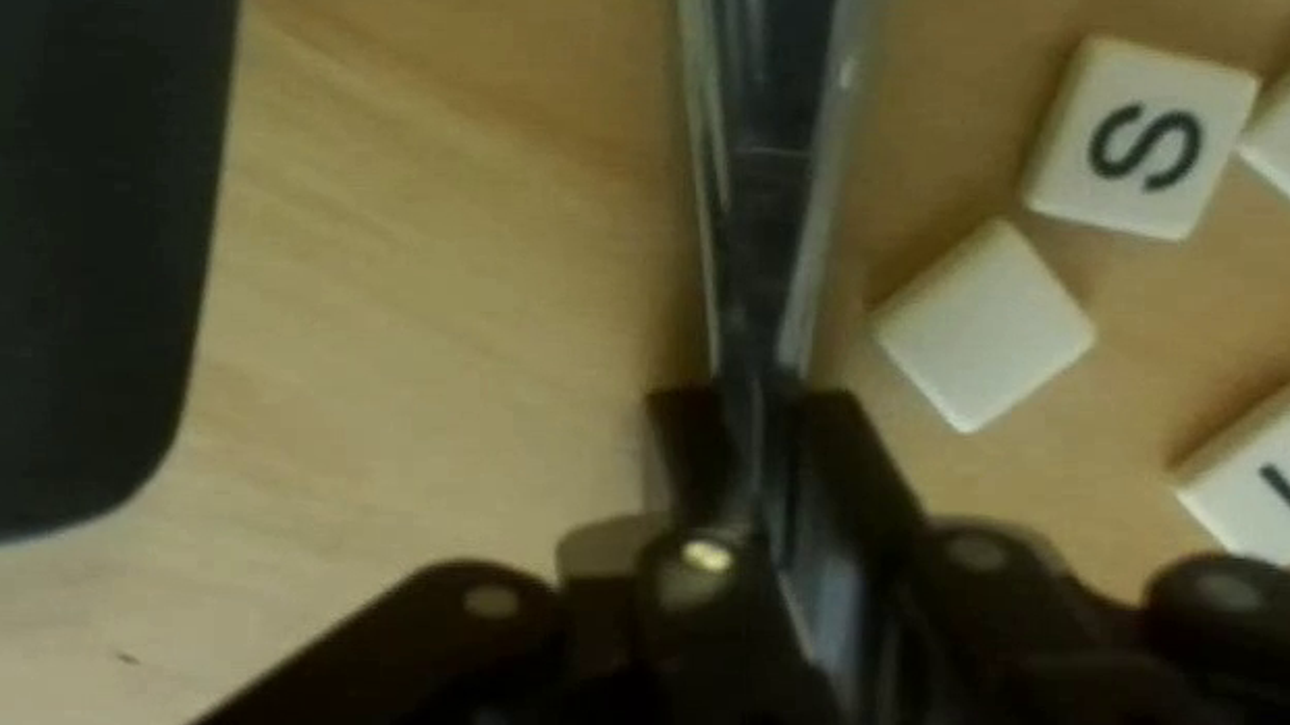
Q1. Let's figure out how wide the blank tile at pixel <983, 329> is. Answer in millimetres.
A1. approximately 18 mm

